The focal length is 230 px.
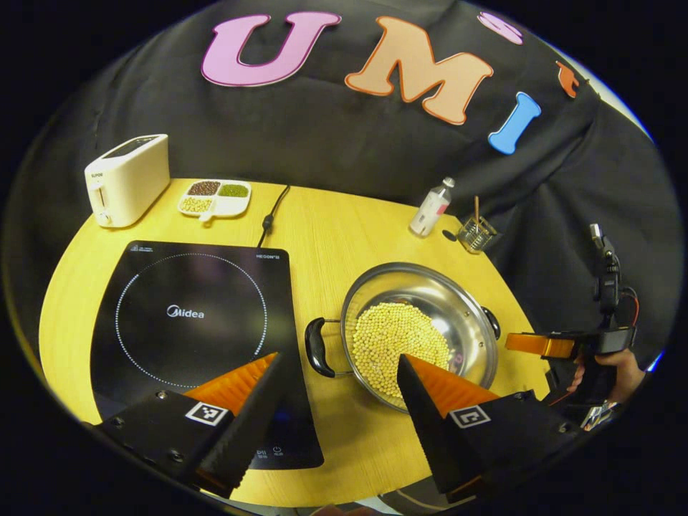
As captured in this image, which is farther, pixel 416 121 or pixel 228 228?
pixel 416 121

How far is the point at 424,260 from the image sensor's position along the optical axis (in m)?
0.516

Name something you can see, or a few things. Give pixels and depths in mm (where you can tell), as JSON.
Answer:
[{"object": "black induction cooktop", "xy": [193, 315], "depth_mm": 212}, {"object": "white toaster", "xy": [125, 179]}, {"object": "divided dish", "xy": [214, 197], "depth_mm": 444}, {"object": "wire holder", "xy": [476, 233]}, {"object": "bottle", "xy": [431, 208], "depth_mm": 522}, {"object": "steel pot", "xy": [440, 290], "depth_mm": 361}]

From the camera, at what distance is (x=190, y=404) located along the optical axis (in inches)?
2.40

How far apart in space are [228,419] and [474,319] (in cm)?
37.5

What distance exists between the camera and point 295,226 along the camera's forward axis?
472 millimetres

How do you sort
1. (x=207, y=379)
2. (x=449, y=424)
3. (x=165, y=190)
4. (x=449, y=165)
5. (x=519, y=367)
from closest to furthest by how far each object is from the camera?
(x=449, y=424) < (x=207, y=379) < (x=519, y=367) < (x=165, y=190) < (x=449, y=165)

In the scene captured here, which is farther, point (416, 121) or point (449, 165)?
point (449, 165)

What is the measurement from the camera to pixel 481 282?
0.521 metres

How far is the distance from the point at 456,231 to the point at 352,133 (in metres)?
0.482

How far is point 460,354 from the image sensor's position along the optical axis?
30.8 centimetres

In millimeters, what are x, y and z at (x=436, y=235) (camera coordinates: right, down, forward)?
(268, -76, 628)

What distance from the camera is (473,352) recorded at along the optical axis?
295mm

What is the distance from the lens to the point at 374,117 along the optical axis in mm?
460

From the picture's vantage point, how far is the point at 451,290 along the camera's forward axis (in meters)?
0.354

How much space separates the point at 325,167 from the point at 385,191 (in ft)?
0.660

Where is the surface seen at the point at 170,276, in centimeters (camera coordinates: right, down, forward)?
(-22.5, 2.6, 23.5)

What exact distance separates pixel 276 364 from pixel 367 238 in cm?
41.8
